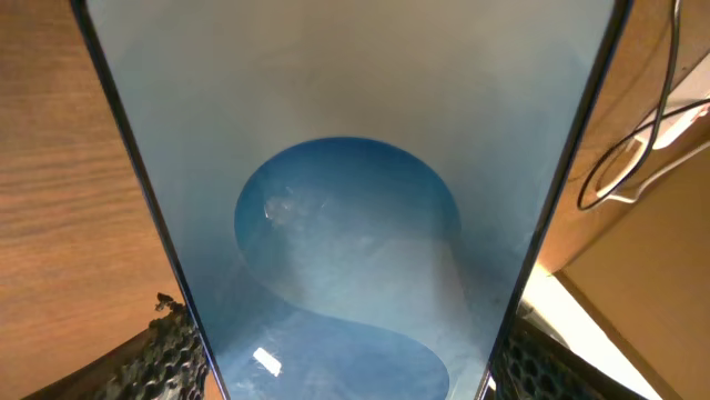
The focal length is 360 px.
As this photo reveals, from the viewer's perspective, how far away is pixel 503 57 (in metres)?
0.06

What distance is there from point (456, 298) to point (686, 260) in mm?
821

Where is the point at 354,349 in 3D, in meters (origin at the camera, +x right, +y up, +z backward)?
(0.000, -0.037, -0.091)

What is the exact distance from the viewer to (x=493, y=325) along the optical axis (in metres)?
0.08

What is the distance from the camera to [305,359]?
0.305 ft

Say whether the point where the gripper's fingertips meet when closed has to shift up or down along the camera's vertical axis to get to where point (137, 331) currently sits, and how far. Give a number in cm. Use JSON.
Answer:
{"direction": "down", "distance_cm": 4.4}

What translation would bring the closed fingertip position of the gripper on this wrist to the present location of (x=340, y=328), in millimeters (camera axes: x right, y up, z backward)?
(-3, 3, 8)

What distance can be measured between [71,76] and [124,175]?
4.2 centimetres

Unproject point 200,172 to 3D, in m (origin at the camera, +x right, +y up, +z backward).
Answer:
(-0.029, 0.005, -0.067)

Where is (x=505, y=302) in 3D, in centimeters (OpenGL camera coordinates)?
(3.3, -2.3, -8.0)

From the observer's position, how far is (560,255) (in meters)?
0.70

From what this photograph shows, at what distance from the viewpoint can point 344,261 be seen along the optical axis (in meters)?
0.08

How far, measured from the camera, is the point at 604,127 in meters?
0.35

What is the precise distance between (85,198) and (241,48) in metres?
0.12

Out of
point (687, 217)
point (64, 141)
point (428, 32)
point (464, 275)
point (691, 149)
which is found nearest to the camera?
point (428, 32)

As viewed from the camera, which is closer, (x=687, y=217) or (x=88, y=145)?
(x=88, y=145)

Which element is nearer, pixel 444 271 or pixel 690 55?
pixel 444 271

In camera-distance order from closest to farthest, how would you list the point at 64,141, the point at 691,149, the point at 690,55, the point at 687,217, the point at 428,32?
the point at 428,32, the point at 64,141, the point at 690,55, the point at 691,149, the point at 687,217

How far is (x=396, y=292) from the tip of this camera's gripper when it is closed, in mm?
22

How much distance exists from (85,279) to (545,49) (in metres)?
0.20

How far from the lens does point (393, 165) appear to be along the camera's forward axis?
0.217 feet

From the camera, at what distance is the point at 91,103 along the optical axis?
118 millimetres

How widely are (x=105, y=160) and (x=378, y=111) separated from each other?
0.395ft

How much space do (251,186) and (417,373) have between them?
0.07 m

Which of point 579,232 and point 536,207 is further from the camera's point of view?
point 579,232

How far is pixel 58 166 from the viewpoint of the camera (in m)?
0.13

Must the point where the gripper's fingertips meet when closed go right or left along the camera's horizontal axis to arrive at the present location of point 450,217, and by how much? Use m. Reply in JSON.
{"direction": "right", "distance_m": 0.020}
